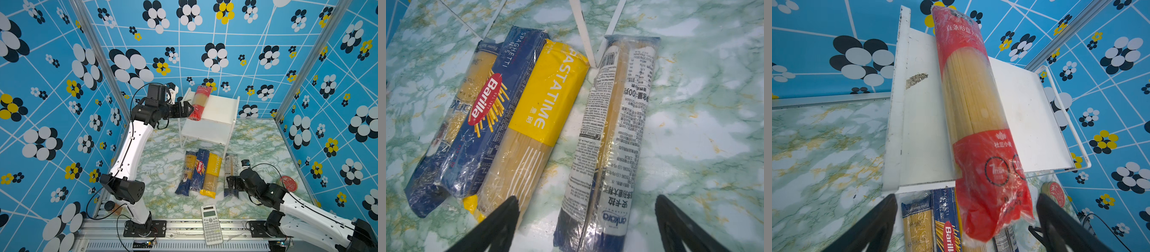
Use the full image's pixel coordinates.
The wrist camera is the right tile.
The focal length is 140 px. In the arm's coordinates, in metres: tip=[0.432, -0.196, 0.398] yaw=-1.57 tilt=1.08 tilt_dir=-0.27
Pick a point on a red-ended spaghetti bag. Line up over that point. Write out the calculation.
Red-ended spaghetti bag: pixel (973, 100)
Spot straight below the gripper: (902, 210)
Gap right in the picture ≈ 0.013 m
Gap up in the picture ≈ 0.087 m
Picture right, in the arm's axes = (cos(yaw), sin(yaw)) = (cos(-1.57), sin(-1.57)) = (0.001, -1.000)
Picture up, in the arm's axes = (-sin(yaw), cos(yaw)) = (1.000, 0.001)
Move = gap right × picture right + gap up × picture up = 0.013 × (0.001, -1.000) + 0.087 × (1.000, 0.001) = (0.087, -0.013) m
New position = tip + move = (0.432, -0.196) + (0.087, -0.013) = (0.519, -0.209) m
Distance to move = √(0.087² + (-0.013)²) = 0.088 m
Lined up before moving (within 0.02 m)? 0.088 ≥ 0.02, so no
